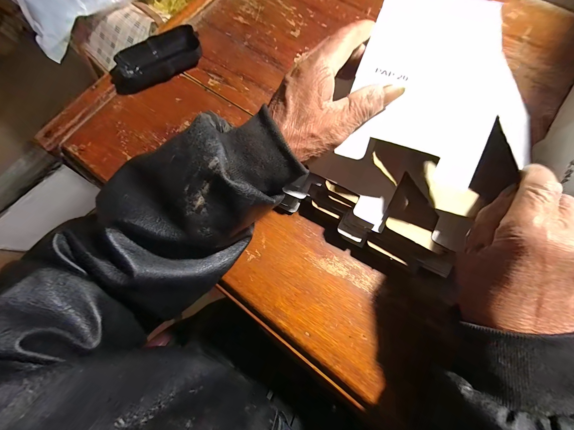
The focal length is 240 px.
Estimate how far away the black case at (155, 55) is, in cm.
32.9
